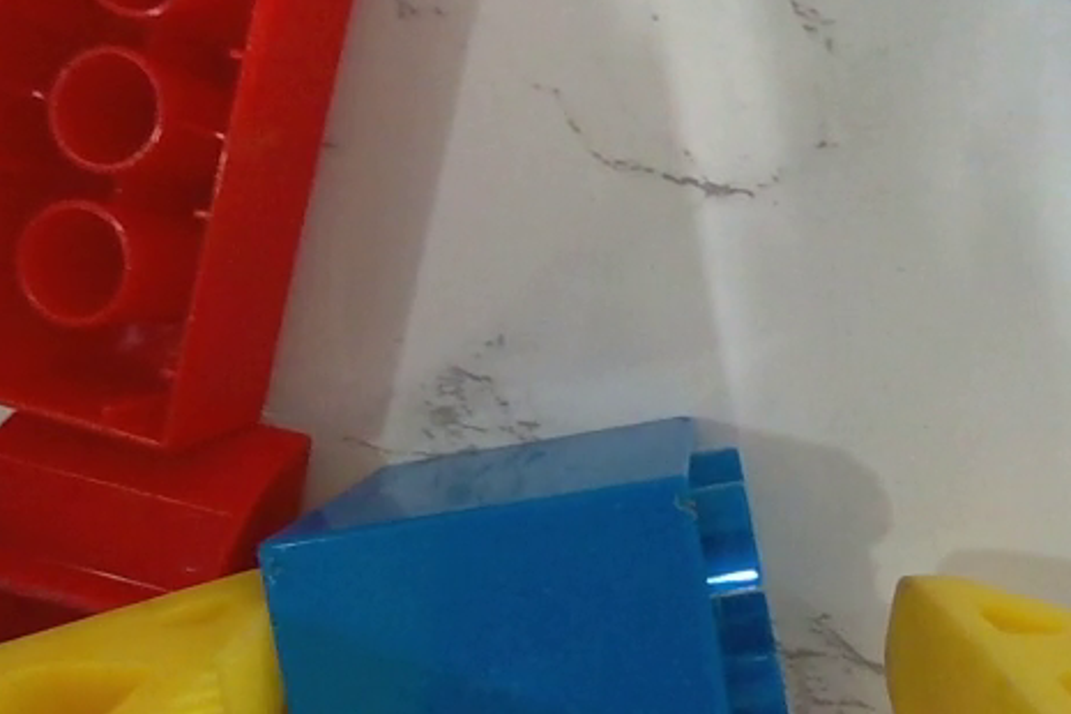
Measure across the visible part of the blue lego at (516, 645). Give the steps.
True size ~ 4.3 cm
Edges: (284, 682), (764, 607)
Size in the image = sqrt((764 - 284)**2 + (682 - 607)**2) = 486 px
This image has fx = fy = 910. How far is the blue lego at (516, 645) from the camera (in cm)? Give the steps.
Depth = focal length * true size / size in the image = 910 * 4.3 / 486 = 8.1 cm
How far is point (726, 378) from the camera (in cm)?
10.5
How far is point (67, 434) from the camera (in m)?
0.097
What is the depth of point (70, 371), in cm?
9.3
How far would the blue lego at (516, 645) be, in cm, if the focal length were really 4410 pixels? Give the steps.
Depth = focal length * true size / size in the image = 4410 * 4.3 / 486 = 39.0 cm
